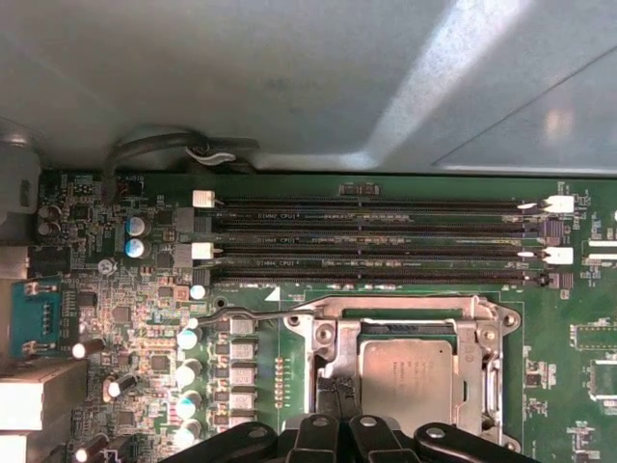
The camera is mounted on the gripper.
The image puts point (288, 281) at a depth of 165 mm.
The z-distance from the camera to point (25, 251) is 141 mm.
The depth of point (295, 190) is 167 mm.
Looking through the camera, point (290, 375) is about 165 mm away.
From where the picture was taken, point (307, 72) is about 85 mm away.
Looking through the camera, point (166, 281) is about 165 mm away.
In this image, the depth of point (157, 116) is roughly 111 mm.
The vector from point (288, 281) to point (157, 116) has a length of 85 mm.
